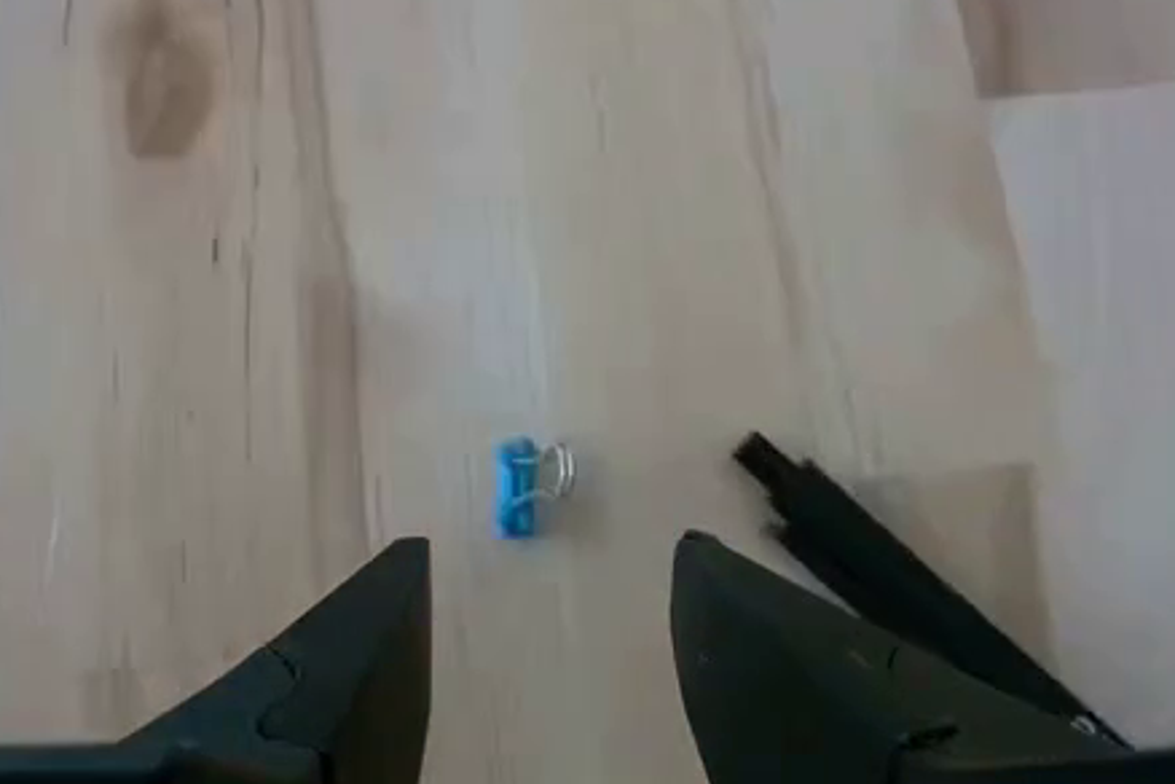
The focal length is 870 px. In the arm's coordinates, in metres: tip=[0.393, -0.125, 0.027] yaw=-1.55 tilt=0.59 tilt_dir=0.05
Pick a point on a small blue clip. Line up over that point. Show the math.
Small blue clip: at (524, 484)
Going straight down, the gripper lands at: (552, 595)
Gap right in the image ~ -0.005 m
Gap up in the image ~ 0.018 m
Image right, in the arm's axes = (cos(yaw), sin(yaw)) = (cos(-1.55), sin(-1.55)) = (0.021, -1.000)
Image up, in the arm's axes = (-sin(yaw), cos(yaw)) = (1.000, 0.021)
Move = gap right * image right + gap up * image up = -0.005 * (0.021, -1.000) + 0.018 * (1.000, 0.021) = (0.018, 0.005) m
Goal = tip + move = (0.393, -0.125) + (0.018, 0.005) = (0.411, -0.120) m
Length of the move = sqrt(0.018**2 + 0.005**2) = 0.019 m
Lined up already (within 0.02 m)? 0.019 < 0.02, so yes
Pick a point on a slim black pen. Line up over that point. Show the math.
Slim black pen: at (905, 597)
Going straight down, the gripper lands at: (552, 595)
Gap right in the image ~ 0.057 m
Gap up in the image ~ -0.001 m
Image right, in the arm's axes = (cos(yaw), sin(yaw)) = (cos(-1.55), sin(-1.55)) = (0.021, -1.000)
Image up, in the arm's axes = (-sin(yaw), cos(yaw)) = (1.000, 0.021)
Move = gap right * image right + gap up * image up = 0.057 * (0.021, -1.000) + (-0.001) * (1.000, 0.021) = (0.000, -0.057) m
Goal = tip + move = (0.393, -0.125) + (0.000, -0.057) = (0.393, -0.182) m
Length of the move = sqrt(0.000**2 + (-0.057)**2) = 0.057 m
Lined up already (within 0.02 m)? 0.057 >= 0.02, so no
